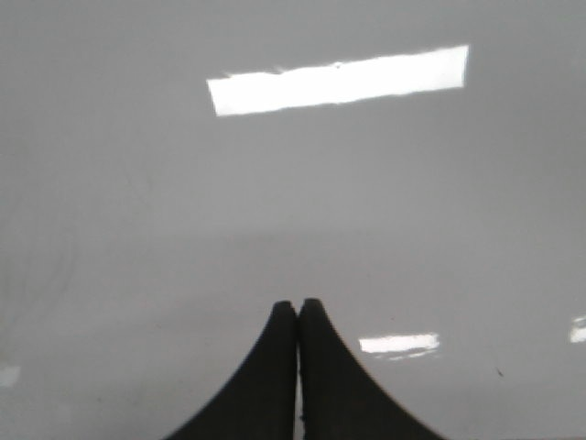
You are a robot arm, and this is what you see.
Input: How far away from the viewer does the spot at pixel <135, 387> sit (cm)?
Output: 18.9 cm
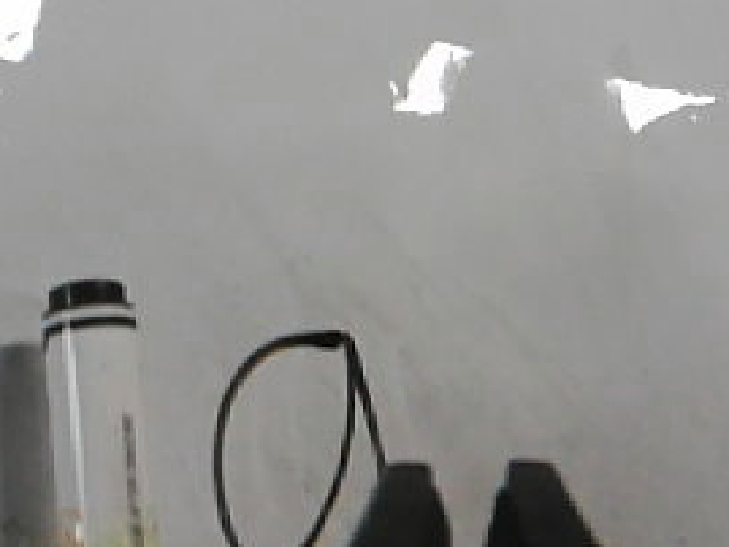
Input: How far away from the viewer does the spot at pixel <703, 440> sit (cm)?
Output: 39.6 cm
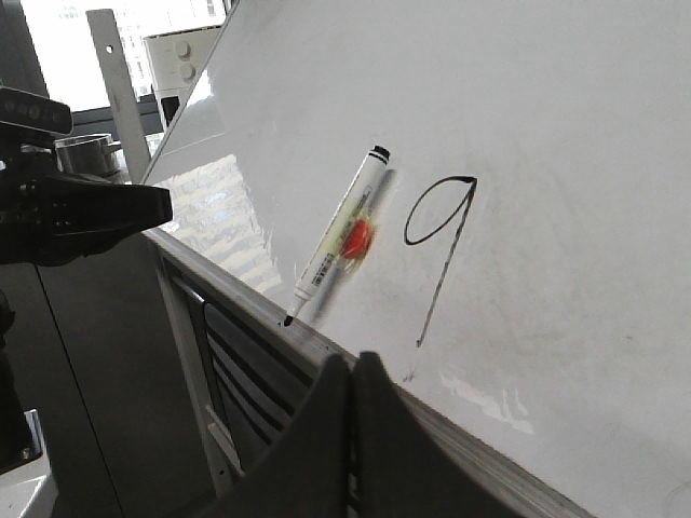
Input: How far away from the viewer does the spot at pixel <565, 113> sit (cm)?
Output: 28.7 cm
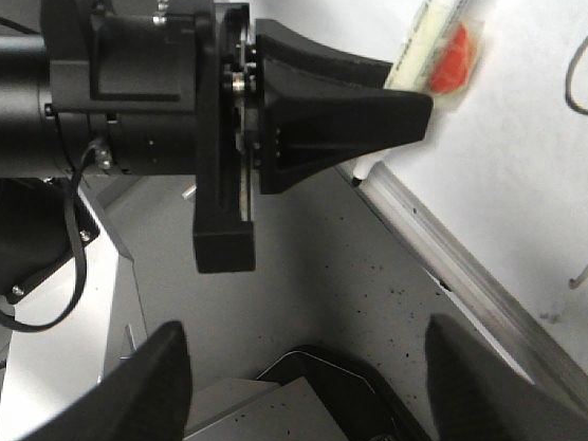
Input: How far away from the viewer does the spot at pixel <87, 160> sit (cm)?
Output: 19.1 cm
